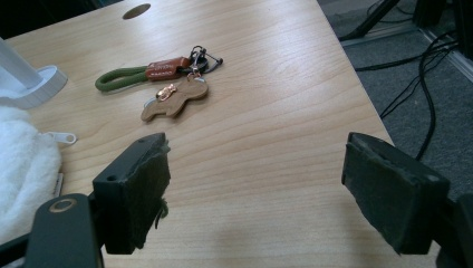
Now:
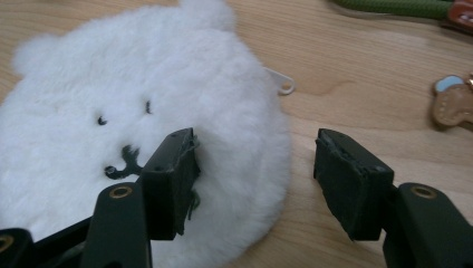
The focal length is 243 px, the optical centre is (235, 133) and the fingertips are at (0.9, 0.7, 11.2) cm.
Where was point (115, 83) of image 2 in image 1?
out of view
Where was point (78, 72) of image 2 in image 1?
out of view
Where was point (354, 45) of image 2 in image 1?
[112, 105]
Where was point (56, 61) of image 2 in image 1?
out of view
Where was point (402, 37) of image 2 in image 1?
[136, 93]
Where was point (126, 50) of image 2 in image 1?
out of view
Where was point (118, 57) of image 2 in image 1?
out of view
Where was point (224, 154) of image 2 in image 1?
out of view
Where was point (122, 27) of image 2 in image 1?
out of view
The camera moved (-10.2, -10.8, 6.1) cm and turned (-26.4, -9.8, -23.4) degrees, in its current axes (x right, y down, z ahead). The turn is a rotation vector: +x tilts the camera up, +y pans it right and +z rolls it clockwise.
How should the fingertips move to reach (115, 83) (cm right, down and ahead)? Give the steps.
Match in image 1: out of view, so can't triangulate
Depth by eye ≈ 10.2 cm
Right of the camera = (x - centre x) * depth / focal length = (115 - 235) * 10.2 / 243 = -5.0 cm
Down from the camera = (y - centre y) * depth / focal length = (83 - 133) * 10.2 / 243 = -2.1 cm
From the fingertips = (right, down, depth) - fingertips = (-5.0, -2.1, 10.2) - (0.9, 0.7, 11.2) = (-5.9, -2.8, -1.0) cm
Between the fingers? no
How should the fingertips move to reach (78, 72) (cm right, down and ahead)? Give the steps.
Match in image 1: out of view, so can't triangulate
Depth by eye ≈ 11.1 cm
Right of the camera = (x - centre x) * depth / focal length = (78 - 235) * 11.1 / 243 = -7.2 cm
Down from the camera = (y - centre y) * depth / focal length = (72 - 133) * 11.1 / 243 = -2.8 cm
From the fingertips = (right, down, depth) - fingertips = (-7.2, -2.8, 11.1) - (0.9, 0.7, 11.2) = (-8.1, -3.5, -0.1) cm
Between the fingers? no
